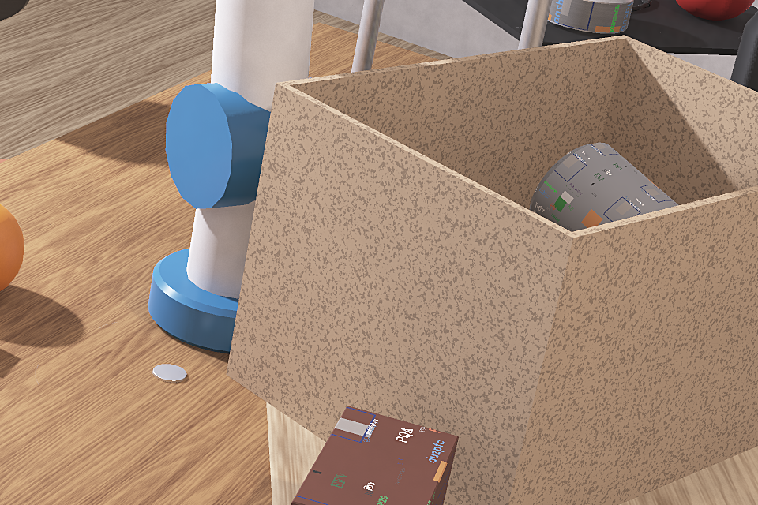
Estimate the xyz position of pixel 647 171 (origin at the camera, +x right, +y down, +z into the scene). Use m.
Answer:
(0.215, -0.065, 1.511)

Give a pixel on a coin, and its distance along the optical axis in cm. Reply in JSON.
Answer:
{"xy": [170, 373], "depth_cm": 131.6}

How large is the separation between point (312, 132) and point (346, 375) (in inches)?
6.39

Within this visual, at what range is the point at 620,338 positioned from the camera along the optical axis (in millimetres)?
1177

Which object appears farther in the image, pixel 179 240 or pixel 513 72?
pixel 179 240

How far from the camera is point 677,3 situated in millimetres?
1754

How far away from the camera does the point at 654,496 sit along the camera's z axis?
1285 millimetres

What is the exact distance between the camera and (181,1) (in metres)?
5.022

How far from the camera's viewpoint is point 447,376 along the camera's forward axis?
1.181 meters

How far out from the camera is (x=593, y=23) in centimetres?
158.9

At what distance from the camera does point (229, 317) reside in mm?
1347

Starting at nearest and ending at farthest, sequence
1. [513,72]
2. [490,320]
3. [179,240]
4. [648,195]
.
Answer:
[490,320] < [648,195] < [513,72] < [179,240]

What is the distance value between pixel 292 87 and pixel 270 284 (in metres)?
0.138

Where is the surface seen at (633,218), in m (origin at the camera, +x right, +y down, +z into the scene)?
(0.154, -0.021, 1.139)

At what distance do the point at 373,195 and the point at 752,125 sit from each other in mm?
376

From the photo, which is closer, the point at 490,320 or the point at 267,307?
the point at 490,320

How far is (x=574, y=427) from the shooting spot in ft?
3.876

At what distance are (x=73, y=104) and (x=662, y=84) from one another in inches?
111.66
